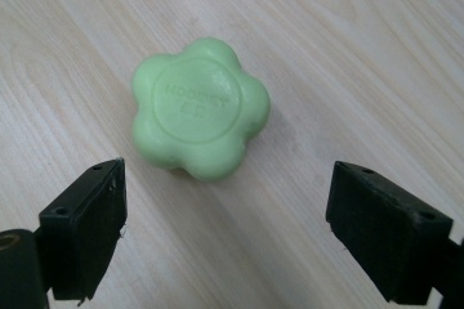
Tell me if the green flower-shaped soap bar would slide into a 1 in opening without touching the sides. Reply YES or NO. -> NO
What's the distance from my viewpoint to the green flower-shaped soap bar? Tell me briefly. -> It's roughly 4.7 in from the lens.
